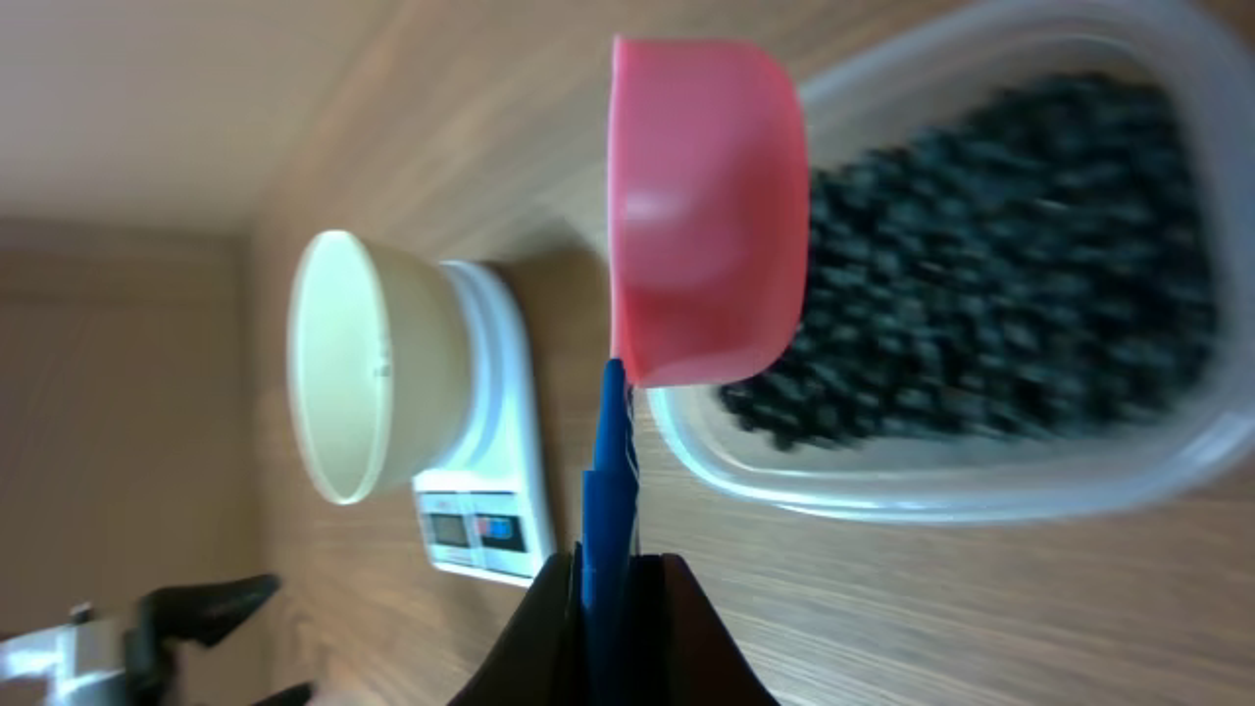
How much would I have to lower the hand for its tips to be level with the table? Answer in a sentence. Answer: I'd estimate 170 mm.
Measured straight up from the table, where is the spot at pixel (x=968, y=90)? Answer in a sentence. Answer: Its height is 55 mm.
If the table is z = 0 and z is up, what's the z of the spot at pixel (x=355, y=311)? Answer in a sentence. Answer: It's 70 mm up.
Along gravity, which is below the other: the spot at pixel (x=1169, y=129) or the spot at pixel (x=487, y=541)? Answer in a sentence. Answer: The spot at pixel (x=487, y=541) is lower.
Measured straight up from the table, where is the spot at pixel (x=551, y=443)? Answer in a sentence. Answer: It's 0 mm up.
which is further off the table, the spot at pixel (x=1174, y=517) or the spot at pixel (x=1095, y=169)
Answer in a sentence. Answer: The spot at pixel (x=1095, y=169) is higher.
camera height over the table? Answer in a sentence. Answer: It's 232 mm up.
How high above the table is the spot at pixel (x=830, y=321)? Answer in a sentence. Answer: It's 49 mm up.
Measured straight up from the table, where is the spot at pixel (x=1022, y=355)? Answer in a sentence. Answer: It's 51 mm up.
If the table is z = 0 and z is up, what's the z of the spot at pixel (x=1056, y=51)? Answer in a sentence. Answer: Its height is 61 mm.
